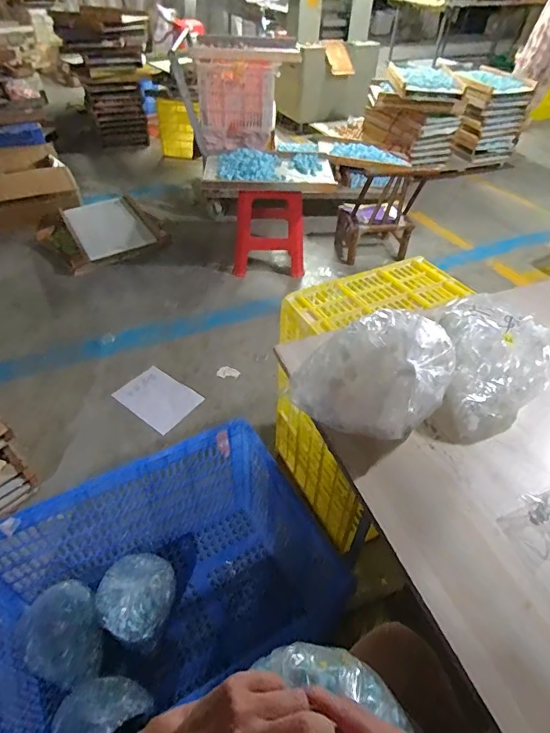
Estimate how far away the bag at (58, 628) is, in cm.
97.2
